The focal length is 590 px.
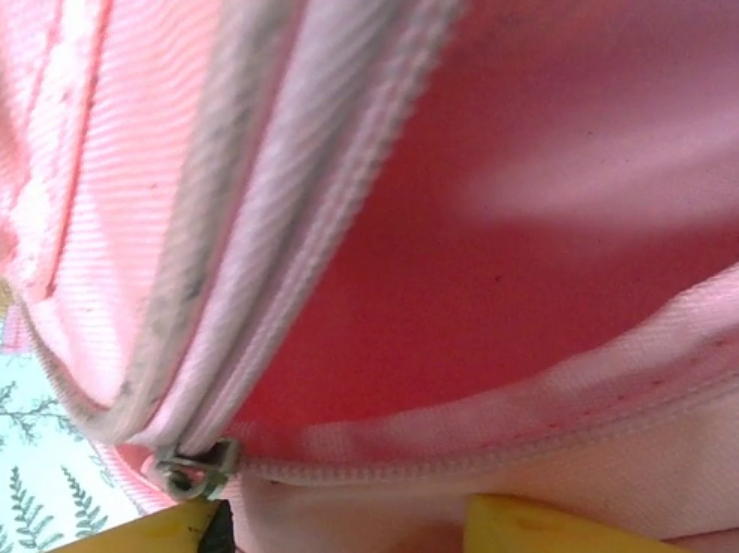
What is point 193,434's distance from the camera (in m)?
0.08

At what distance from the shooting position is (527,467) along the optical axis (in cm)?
8.8

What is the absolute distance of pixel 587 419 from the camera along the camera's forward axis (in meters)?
0.09

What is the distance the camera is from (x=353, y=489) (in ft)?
0.30

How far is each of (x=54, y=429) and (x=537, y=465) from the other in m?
0.24

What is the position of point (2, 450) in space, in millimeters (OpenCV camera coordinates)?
(-172, 81, 259)

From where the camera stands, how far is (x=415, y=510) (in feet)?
0.31

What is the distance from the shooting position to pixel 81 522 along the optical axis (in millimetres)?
234

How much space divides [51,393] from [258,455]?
0.21 m

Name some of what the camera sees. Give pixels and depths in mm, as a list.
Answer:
- zip slider [193,470]: 81 mm

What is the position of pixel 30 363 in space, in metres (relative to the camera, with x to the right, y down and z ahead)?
(-0.162, 0.042, 0.268)

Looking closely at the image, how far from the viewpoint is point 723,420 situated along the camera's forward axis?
84 mm

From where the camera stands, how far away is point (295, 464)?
92 mm

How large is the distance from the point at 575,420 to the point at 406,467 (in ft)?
0.09
